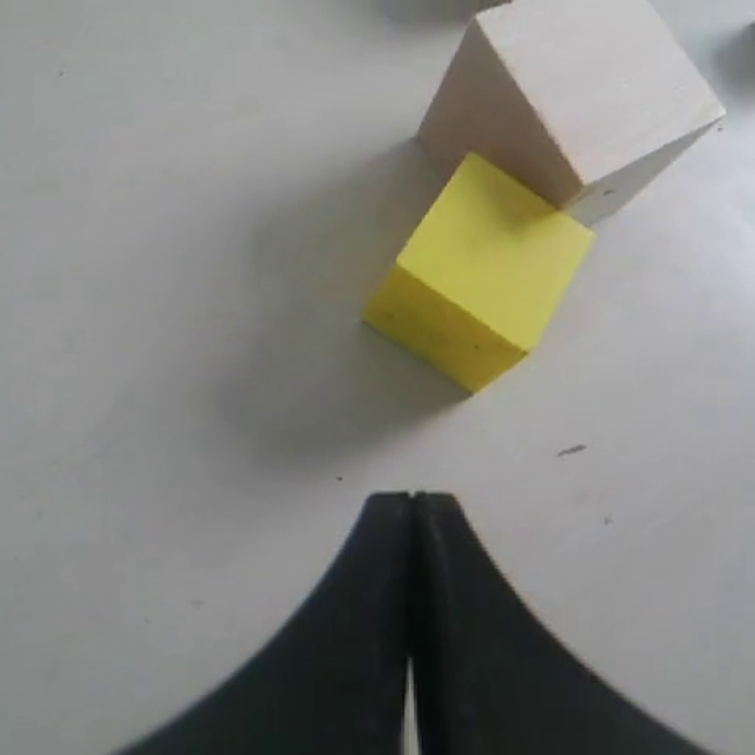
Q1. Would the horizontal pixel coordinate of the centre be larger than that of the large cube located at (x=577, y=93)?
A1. no

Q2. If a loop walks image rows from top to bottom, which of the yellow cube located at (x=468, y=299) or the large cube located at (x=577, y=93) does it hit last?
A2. the yellow cube

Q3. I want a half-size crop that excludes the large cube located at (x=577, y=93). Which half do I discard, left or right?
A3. right

